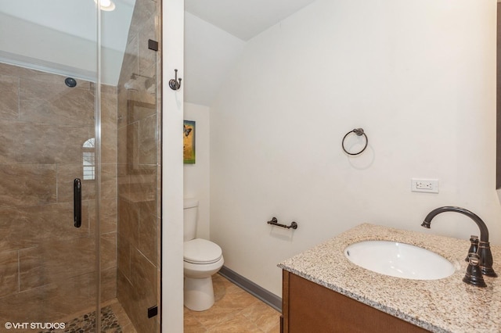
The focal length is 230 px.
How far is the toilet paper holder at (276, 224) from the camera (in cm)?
186.9
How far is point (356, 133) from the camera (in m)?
1.442
